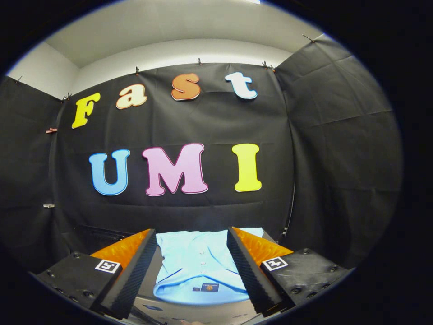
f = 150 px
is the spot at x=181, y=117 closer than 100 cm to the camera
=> yes
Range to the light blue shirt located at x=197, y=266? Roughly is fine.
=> 24 cm
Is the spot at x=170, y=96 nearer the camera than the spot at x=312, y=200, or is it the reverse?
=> the spot at x=312, y=200
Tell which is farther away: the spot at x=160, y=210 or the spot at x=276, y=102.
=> the spot at x=276, y=102
